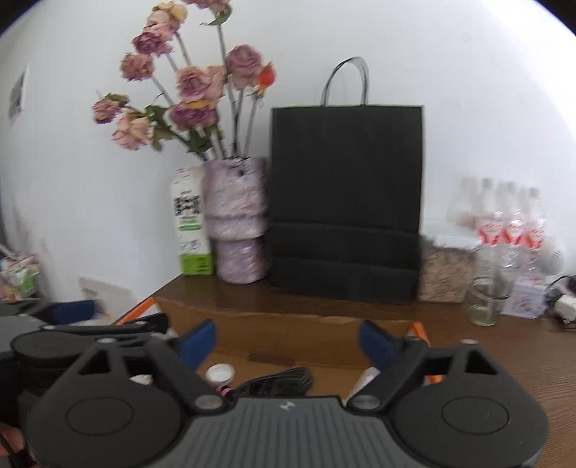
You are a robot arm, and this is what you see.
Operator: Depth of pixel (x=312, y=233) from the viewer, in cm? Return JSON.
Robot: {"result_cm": 45.0}
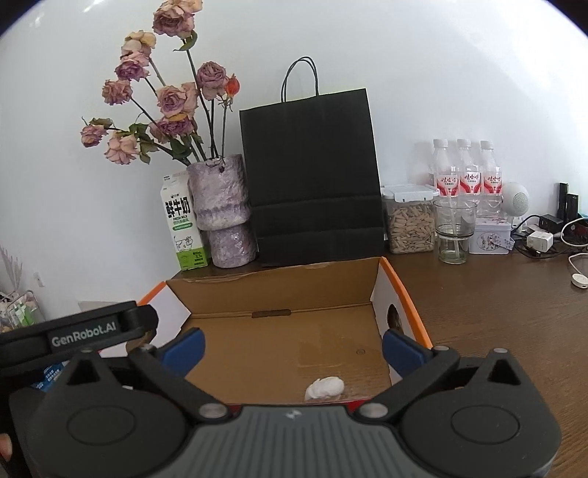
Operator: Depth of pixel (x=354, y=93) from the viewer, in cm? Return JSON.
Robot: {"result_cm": 41.2}
